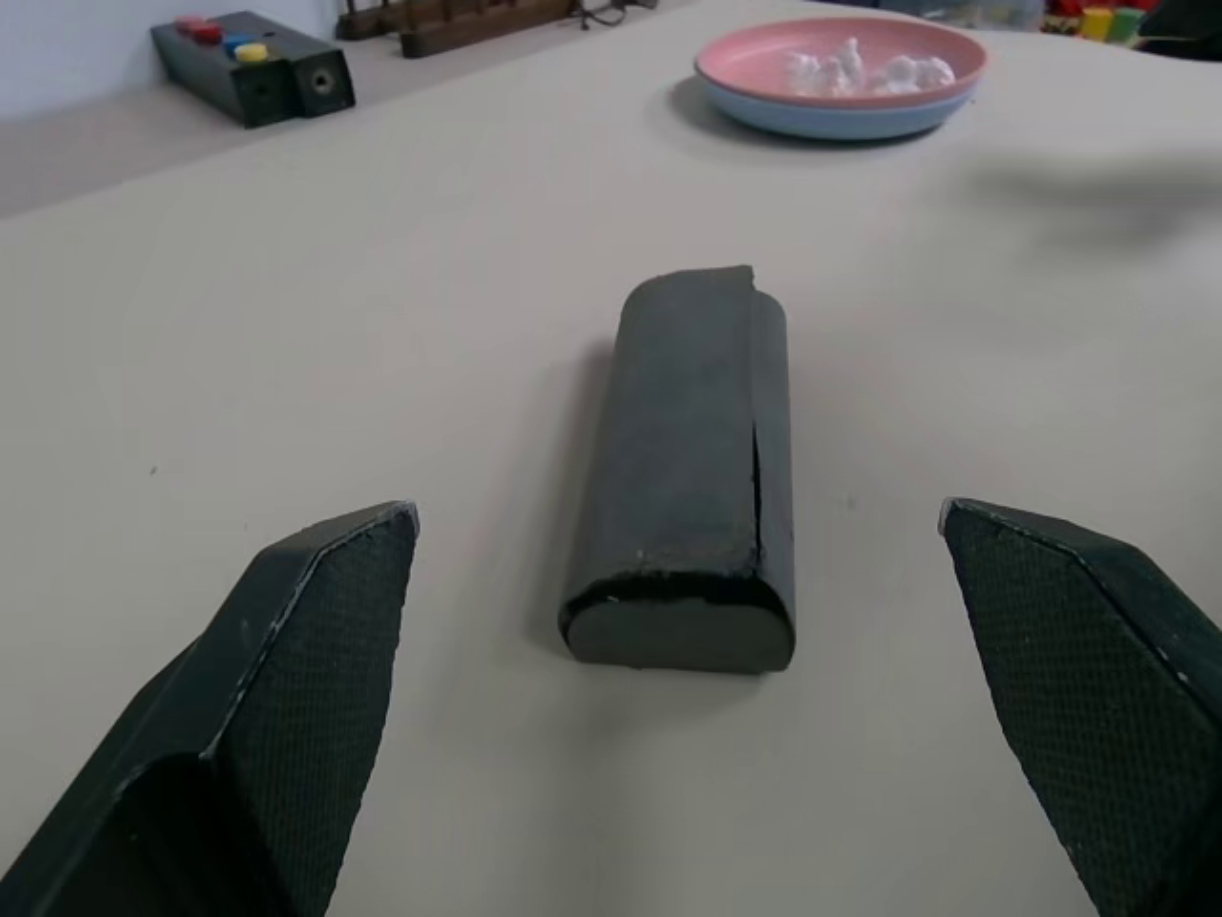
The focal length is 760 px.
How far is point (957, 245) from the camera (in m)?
0.37
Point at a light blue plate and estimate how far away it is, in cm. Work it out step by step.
Location: (902, 125)
Edges: (719, 107), (950, 115)
Apparent size = sqrt((950 - 719)^2 + (115 - 107)^2) = 231 px
Actual size: about 14.4 cm
Distance from the camera = focal length * actual size / apparent size = 760 * 14.4 / 231 = 47.4 cm
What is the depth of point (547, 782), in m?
0.17
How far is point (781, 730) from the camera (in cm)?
18.3
